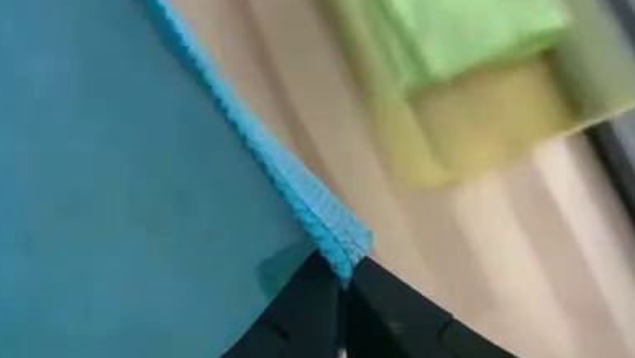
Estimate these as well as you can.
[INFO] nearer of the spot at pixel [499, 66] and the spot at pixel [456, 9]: The spot at pixel [456, 9]
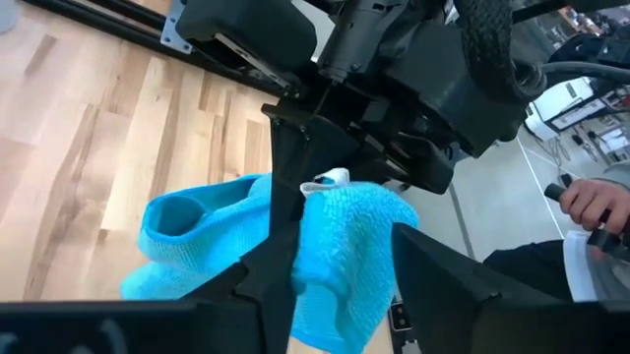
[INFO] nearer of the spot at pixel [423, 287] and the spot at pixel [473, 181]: The spot at pixel [423, 287]
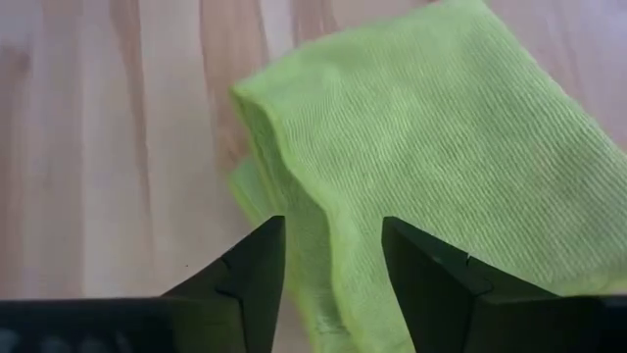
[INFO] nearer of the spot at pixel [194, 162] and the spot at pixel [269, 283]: The spot at pixel [269, 283]
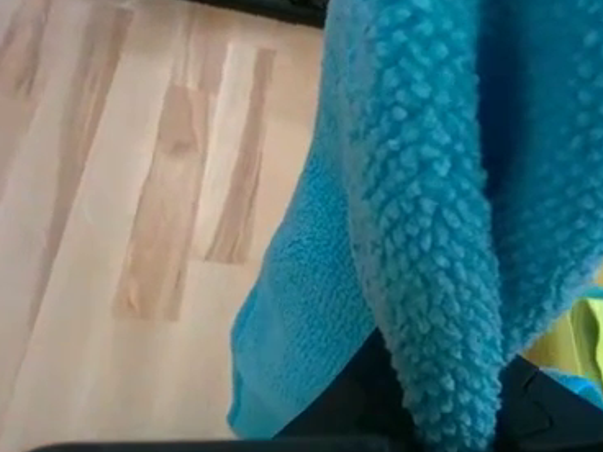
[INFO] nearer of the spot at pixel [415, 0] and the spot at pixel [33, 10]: The spot at pixel [415, 0]
